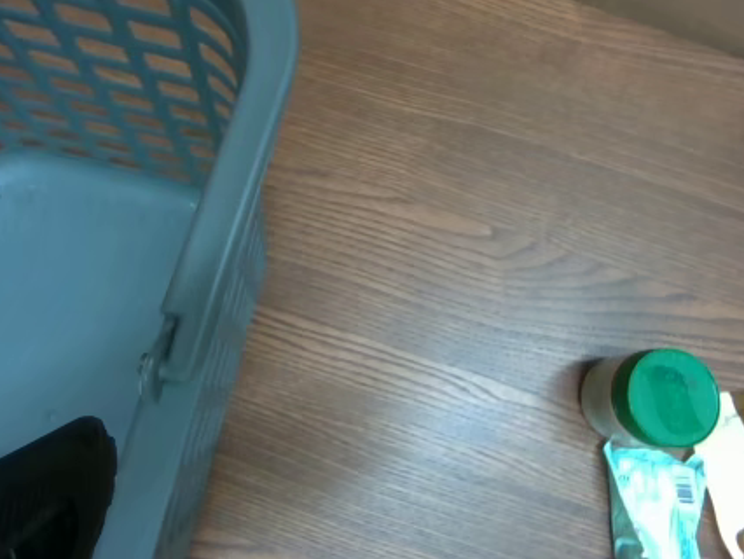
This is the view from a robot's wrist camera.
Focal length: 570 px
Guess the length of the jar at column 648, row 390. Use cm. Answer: 9.7 centimeters.
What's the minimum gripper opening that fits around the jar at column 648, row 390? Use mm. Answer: 60 millimeters.
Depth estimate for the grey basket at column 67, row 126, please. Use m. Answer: 0.380 meters.
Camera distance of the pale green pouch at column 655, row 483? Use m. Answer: 0.420 meters.
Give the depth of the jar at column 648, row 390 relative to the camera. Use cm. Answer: 37.6 centimeters.
